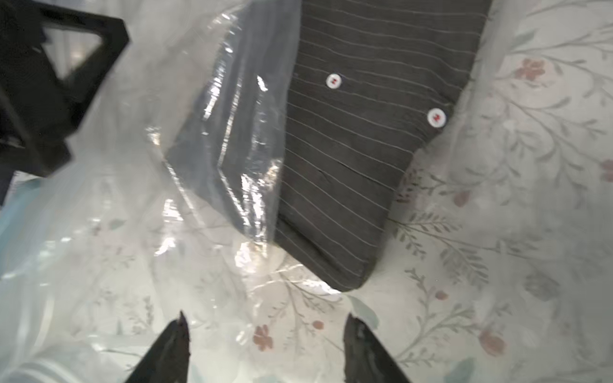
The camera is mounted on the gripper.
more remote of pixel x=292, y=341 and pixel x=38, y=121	Pixel x=292, y=341.
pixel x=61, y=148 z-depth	12.4 cm.
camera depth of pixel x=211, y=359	27.9 cm.
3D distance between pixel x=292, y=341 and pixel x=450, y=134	18.5 cm.
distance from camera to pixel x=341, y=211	22.7 cm.
